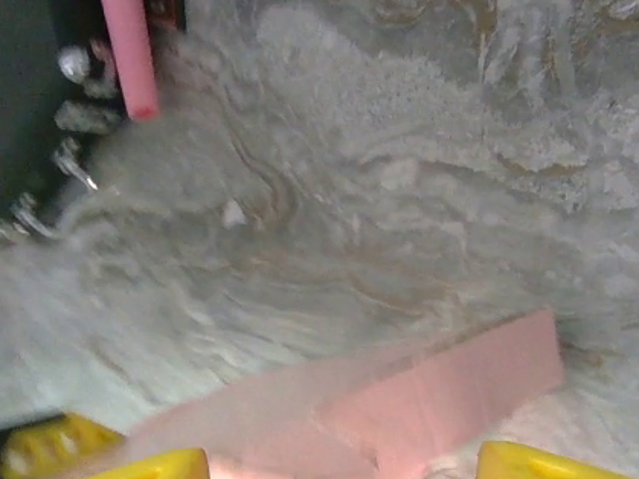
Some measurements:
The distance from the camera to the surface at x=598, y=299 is 23.6 cm.
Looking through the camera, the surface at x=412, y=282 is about 29.8 cm away.
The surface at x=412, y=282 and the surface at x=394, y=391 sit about 13.5 cm from each other.
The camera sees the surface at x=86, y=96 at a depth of 44.5 cm.
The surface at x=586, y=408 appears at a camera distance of 23.8 cm.
